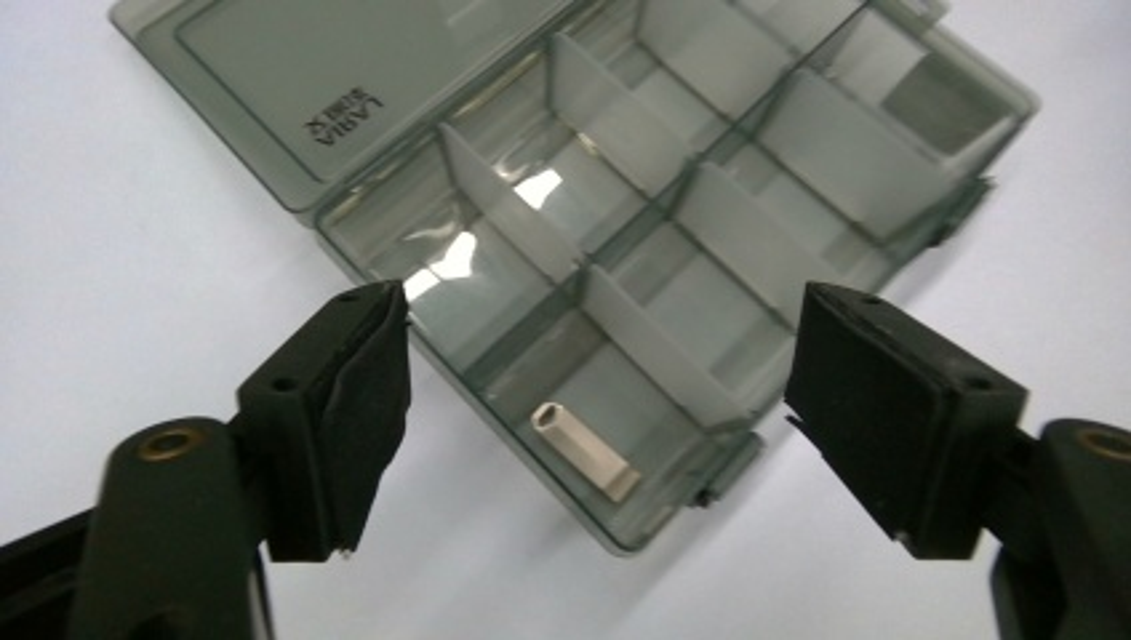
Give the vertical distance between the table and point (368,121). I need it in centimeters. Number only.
1.5
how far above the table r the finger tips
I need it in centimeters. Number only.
8.4
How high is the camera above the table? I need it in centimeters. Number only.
19.5
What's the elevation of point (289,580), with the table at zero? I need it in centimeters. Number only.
0.0
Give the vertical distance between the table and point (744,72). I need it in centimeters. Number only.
2.4
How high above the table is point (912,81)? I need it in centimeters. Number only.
2.1
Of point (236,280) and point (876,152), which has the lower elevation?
point (236,280)
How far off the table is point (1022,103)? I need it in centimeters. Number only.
3.9
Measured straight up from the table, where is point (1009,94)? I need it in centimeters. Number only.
3.9
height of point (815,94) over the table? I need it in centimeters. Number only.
3.7
